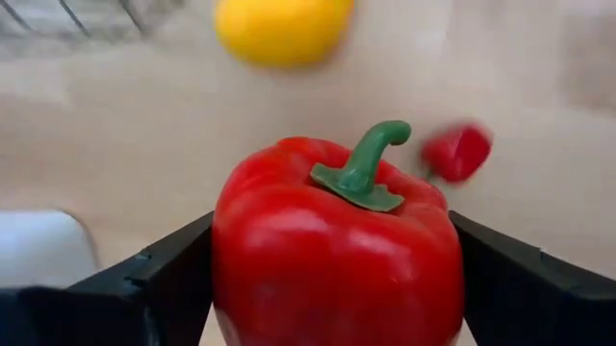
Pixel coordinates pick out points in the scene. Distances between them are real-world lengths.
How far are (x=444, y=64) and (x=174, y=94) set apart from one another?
0.568 feet

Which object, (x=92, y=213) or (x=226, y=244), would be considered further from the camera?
(x=92, y=213)

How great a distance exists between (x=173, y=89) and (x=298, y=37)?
11.1 cm

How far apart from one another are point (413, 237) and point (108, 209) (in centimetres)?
26.2

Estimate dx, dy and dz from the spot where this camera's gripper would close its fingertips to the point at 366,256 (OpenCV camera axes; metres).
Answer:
(0.002, 0.000, -0.040)

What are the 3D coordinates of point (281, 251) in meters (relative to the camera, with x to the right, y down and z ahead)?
(-0.006, 0.018, 0.071)

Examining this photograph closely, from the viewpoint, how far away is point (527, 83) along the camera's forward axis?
0.167 m

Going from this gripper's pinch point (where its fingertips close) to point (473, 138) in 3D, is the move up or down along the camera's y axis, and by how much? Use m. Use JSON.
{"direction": "up", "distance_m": 0.037}

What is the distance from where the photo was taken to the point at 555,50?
0.526 feet

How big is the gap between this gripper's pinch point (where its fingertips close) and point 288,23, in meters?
0.096

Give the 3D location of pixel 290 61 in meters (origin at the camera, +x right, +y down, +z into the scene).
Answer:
(-0.009, -0.057, 0.160)

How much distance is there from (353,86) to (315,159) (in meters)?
0.104

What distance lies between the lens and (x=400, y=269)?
0.069 meters

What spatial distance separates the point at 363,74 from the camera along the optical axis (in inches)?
7.26

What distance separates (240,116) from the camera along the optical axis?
0.684 ft

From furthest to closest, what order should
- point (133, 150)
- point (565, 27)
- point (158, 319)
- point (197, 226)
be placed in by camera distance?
point (133, 150), point (565, 27), point (197, 226), point (158, 319)

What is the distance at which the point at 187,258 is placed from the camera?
0.074 metres

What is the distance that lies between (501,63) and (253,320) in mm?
177

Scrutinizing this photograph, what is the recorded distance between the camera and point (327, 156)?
10.1cm

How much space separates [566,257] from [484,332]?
146 mm

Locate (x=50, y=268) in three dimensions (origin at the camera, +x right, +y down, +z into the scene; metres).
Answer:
(-0.181, 0.067, 0.218)

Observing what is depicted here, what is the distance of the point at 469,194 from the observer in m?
0.188

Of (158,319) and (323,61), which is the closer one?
(158,319)

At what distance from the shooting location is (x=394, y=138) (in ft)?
0.322

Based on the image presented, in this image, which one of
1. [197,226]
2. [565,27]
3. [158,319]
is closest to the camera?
[158,319]

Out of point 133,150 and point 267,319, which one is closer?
point 267,319

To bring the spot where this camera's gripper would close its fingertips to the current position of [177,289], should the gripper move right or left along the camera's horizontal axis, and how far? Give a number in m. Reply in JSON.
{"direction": "left", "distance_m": 0.039}
